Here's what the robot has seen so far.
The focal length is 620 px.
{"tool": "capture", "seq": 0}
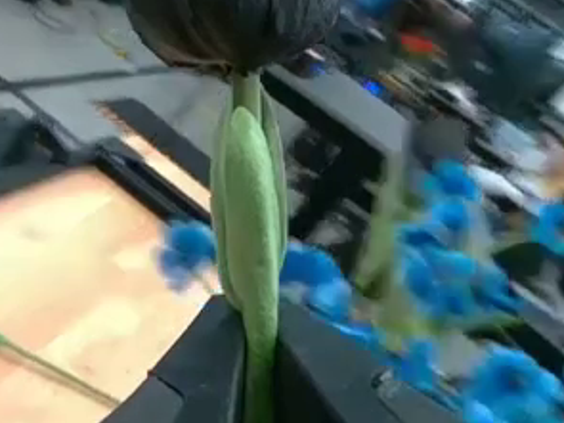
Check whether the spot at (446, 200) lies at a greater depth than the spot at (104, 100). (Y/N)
N.
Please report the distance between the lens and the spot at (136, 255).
0.72 m.
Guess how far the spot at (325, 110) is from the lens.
1.39 m.
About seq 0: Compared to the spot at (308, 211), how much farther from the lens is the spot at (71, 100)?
1.68 m.
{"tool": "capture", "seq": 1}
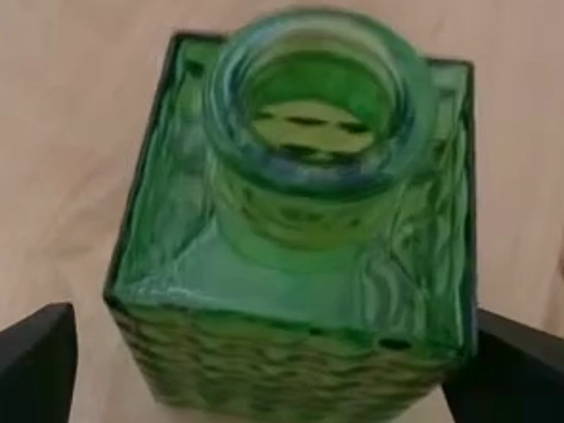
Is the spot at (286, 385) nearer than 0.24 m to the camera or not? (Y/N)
Y.
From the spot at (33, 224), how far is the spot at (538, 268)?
0.14 m.
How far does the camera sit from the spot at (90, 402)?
0.14 m.
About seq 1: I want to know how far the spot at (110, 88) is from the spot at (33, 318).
0.11 m.
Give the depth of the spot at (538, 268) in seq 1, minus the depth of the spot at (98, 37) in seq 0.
-4.00 m.
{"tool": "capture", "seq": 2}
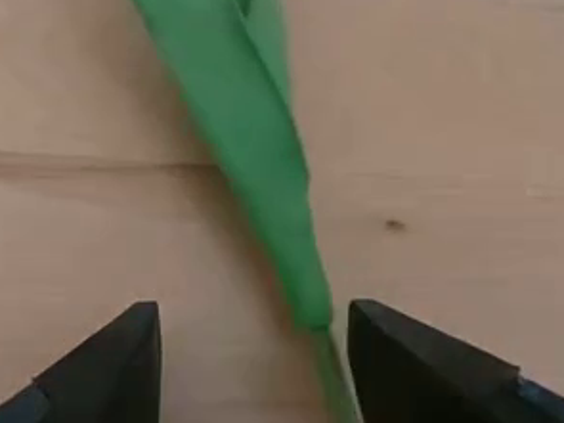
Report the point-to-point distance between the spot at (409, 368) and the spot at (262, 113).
0.06 m.
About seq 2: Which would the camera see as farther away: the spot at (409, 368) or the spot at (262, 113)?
The spot at (262, 113).
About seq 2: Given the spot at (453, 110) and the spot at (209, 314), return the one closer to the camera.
The spot at (209, 314).
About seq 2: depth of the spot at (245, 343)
0.12 m.
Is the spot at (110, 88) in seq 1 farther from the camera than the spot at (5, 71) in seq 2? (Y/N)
Y.
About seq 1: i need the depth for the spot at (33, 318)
0.09 m.
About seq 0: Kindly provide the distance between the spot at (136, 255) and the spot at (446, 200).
0.40 m.
